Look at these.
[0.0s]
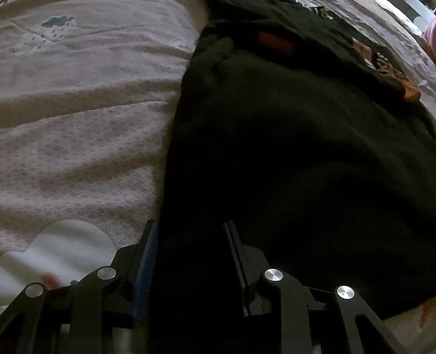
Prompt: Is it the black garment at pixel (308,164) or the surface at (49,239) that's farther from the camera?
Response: black garment at pixel (308,164)

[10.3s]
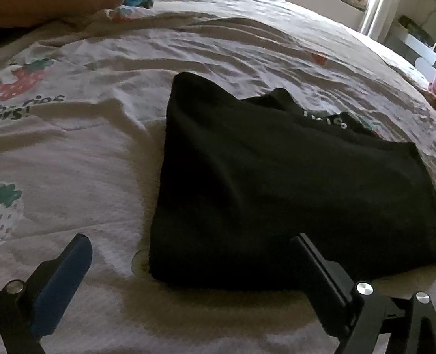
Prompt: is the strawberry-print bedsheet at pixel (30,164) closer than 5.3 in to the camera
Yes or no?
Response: no

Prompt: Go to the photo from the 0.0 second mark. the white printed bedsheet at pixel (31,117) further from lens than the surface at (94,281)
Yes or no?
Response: yes

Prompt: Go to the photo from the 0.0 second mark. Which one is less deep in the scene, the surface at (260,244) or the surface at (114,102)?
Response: surface at (260,244)

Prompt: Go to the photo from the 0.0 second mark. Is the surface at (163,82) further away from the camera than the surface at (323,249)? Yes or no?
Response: yes

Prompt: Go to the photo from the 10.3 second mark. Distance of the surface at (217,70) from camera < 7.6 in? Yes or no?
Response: no

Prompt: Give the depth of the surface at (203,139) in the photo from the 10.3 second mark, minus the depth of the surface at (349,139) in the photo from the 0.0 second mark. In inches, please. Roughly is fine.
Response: 2

